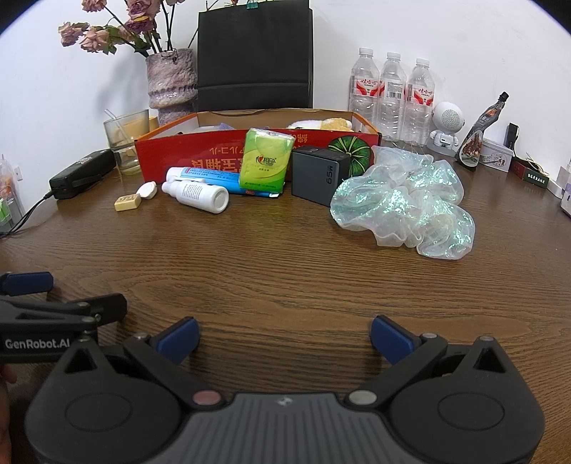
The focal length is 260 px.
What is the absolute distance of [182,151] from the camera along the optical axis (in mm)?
311

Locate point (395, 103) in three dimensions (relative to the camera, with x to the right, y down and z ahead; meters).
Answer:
(0.257, -0.357, 0.503)

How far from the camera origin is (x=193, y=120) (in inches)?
18.49

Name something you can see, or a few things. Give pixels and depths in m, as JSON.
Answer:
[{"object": "cream tile", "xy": [127, 202], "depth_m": 0.285}, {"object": "white robot speaker", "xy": [446, 127], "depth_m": 0.489}, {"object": "white case", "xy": [147, 190], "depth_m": 0.305}, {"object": "blue-white tube", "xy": [214, 177], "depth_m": 0.301}, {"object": "green tissue pack", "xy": [266, 161], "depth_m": 0.270}, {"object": "black bag", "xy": [255, 54], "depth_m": 0.435}]

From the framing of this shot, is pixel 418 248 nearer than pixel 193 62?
Yes

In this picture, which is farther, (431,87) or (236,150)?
(431,87)

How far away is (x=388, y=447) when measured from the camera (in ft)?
0.128

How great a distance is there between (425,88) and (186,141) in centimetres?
53.5

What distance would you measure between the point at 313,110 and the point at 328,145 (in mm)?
228

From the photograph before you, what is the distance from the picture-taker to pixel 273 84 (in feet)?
1.551

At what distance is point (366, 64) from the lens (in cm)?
46.8

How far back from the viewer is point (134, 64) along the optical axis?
0.557 m

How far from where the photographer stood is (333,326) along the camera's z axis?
0.527ft

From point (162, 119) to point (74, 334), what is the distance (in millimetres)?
642

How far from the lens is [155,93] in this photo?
50.1 centimetres

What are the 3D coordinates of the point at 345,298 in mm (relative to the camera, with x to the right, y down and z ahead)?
(42, 28, 178)

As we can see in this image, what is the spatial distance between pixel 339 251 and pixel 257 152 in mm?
136

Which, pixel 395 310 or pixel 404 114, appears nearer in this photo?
pixel 395 310
